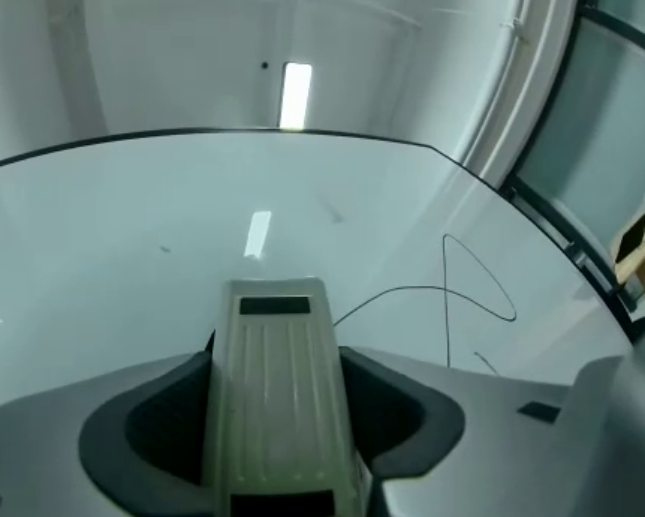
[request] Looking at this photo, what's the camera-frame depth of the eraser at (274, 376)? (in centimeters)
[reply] 9.0 centimeters.
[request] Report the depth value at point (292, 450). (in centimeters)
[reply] 7.3 centimeters.
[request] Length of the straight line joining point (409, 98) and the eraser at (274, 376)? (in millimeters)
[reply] 2628 millimeters.
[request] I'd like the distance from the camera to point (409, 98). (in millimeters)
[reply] 1946 millimeters.
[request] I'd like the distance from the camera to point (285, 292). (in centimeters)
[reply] 11.4 centimeters.
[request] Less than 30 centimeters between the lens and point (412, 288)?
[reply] Yes.
